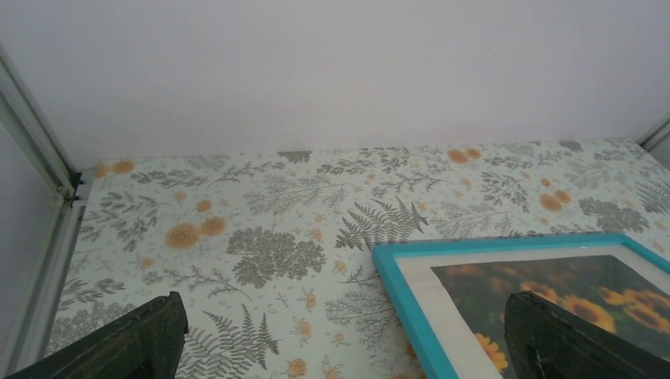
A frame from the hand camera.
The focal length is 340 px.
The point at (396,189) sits 56.7 cm from the camera.
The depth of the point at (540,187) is 63.1 cm.
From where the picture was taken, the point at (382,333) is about 40.5 cm away.
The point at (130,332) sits 7.2 cm from the camera.
